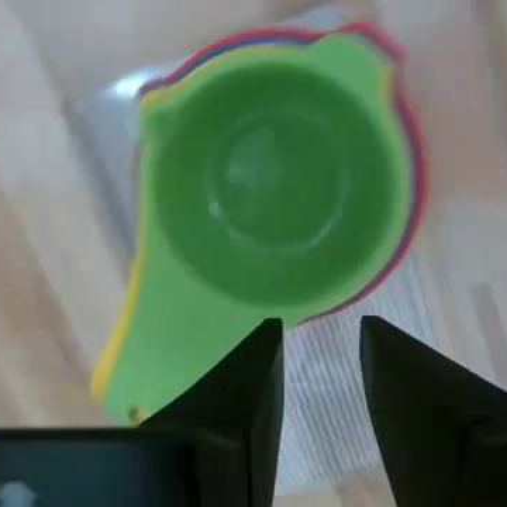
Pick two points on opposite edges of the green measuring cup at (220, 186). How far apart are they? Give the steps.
Physical size: about 6.9 cm
Edge pixels: (163, 88), (299, 321)
Size in pixels = sqrt((299 - 163)^2 + (321 - 88)^2) = 270 px
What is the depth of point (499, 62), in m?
0.17
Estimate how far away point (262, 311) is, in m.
0.12
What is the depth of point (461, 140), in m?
0.18
